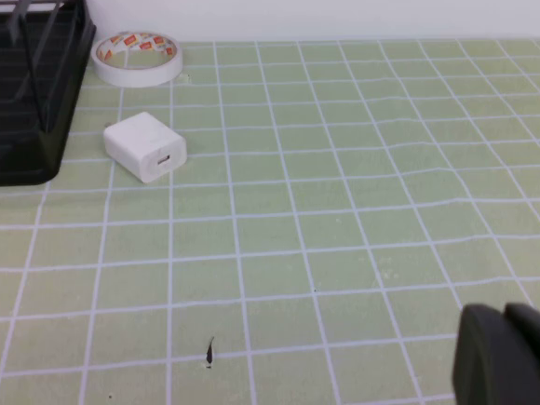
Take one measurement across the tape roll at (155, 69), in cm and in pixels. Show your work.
Actual span: about 9.5 cm
Opposite edges: (92, 59), (182, 59)
Span in pixels = 182 - 92 = 90 px
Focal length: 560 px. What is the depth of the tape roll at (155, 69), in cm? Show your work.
Distance = focal length * actual span / span in pixels = 560 * 9.5 / 90 = 59.1 cm
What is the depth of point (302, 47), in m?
0.686
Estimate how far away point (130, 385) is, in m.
0.340
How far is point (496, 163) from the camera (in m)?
0.531
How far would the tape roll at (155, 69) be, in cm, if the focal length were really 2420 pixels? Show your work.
Distance = focal length * actual span / span in pixels = 2420 * 9.5 / 90 = 255.4 cm
